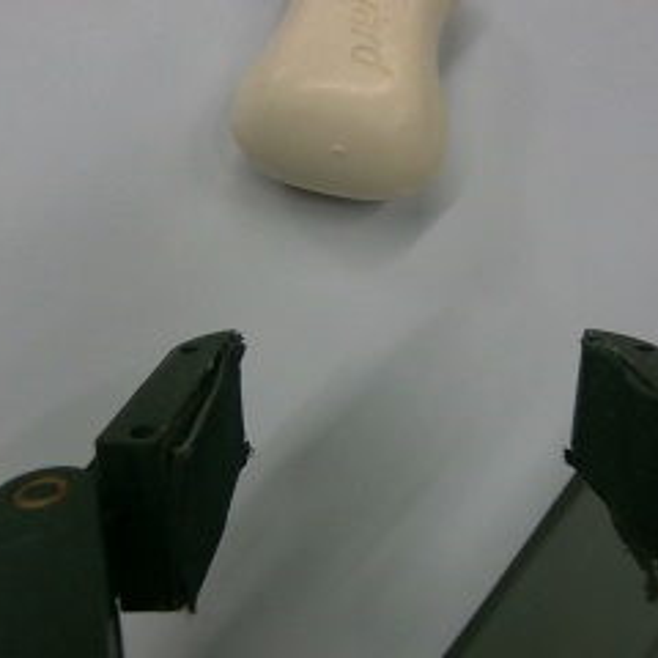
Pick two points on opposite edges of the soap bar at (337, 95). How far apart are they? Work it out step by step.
Actual span ≈ 4.8 cm
Opposite edges: (236, 88), (444, 103)
Apparent span = √((444 − 236)² + (103 − 88)²) = 209 px
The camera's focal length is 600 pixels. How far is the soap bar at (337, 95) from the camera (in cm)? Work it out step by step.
Distance from the camera = focal length × actual span ÷ apparent span = 600 × 4.8 ÷ 209 = 13.8 cm
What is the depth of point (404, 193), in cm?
14.1
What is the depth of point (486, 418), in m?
0.14
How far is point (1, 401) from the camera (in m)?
0.12
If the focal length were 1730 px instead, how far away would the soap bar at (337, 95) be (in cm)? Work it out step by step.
Distance from the camera = focal length × actual span ÷ apparent span = 1730 × 4.8 ÷ 209 = 39.7 cm
